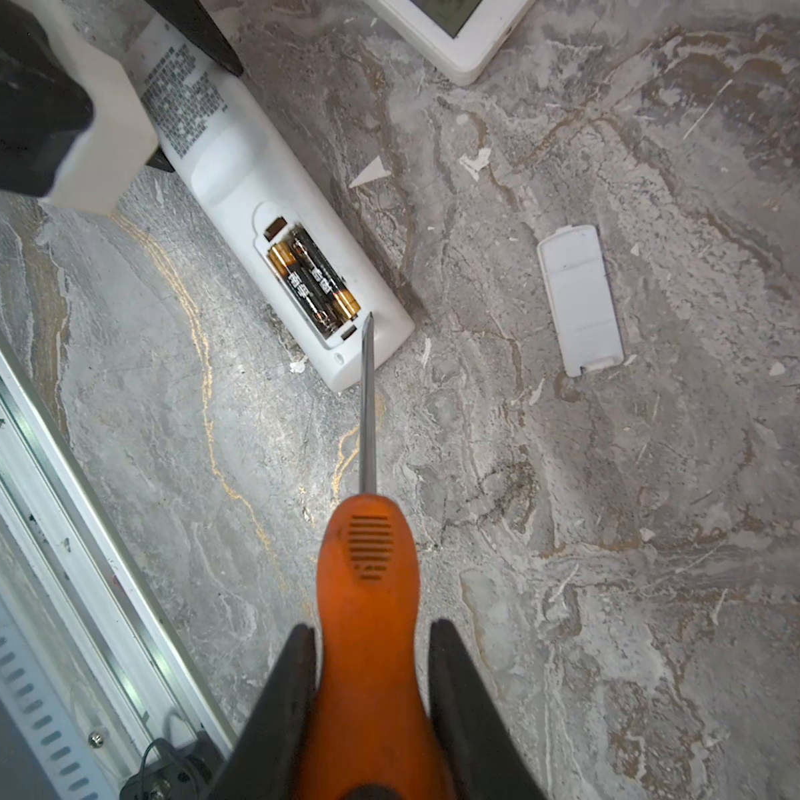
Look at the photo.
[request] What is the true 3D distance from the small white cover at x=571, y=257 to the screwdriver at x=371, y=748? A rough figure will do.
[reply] ~8 inches
